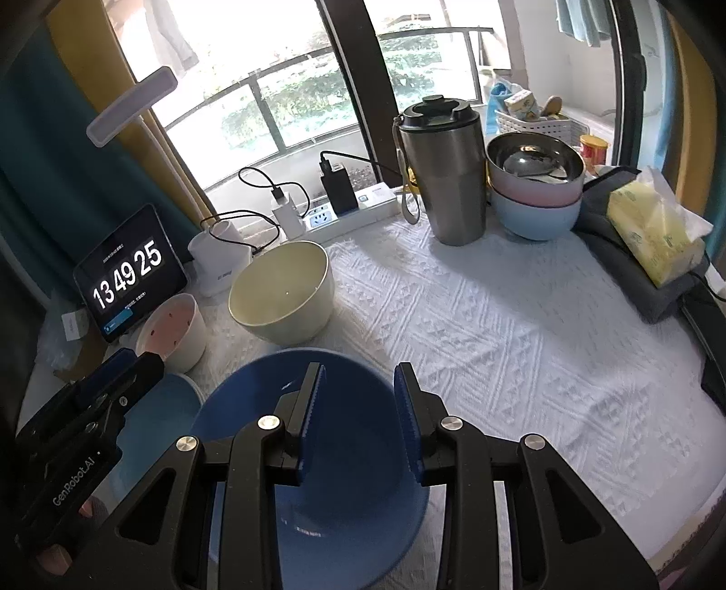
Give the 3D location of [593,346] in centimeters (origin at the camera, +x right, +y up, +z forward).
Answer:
(21.4, -4.5, 18.6)

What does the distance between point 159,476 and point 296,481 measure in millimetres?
39

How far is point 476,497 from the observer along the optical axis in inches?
1.89

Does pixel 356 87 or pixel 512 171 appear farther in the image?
pixel 356 87

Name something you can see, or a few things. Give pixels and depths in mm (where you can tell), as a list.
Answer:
- dark blue bowl (364, 450): 188 mm
- white woven tablecloth (500, 318): 243 mm
- white textured cloth (476, 309): 259 mm
- grey bag (656, 296)
- steel tumbler (443, 178): 260 mm

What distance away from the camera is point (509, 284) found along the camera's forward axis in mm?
264

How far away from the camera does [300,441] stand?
2.79 inches

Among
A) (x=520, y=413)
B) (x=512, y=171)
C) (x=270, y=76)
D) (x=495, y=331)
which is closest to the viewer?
(x=520, y=413)

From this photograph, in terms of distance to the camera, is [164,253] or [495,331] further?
[164,253]

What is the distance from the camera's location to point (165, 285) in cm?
41.1

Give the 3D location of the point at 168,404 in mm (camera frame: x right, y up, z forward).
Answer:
(-230, -130, 261)

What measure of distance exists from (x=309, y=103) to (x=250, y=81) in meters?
0.441

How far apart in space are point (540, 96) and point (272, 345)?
2426 mm

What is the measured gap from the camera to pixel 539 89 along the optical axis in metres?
1.338

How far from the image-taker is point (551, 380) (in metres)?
0.187

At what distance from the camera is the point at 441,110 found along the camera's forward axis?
0.225 metres

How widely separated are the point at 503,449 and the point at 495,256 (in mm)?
270

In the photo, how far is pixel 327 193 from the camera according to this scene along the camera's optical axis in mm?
374
